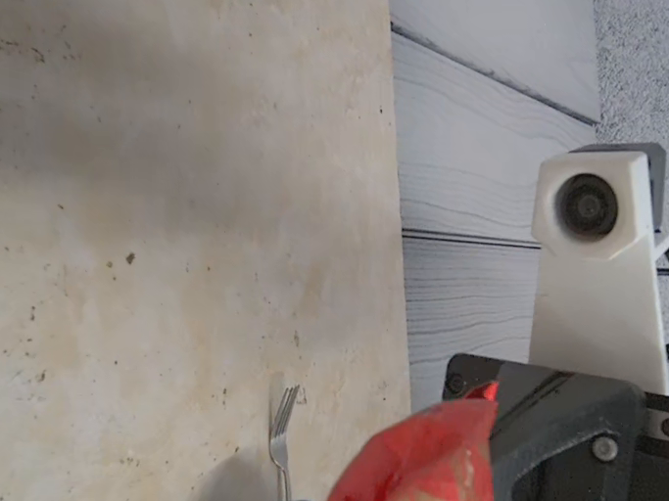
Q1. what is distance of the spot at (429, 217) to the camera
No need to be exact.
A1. Its depth is about 29 inches.

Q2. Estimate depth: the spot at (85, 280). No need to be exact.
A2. Approximately 11 inches.

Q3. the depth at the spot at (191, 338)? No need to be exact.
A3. Estimated at 14 inches.

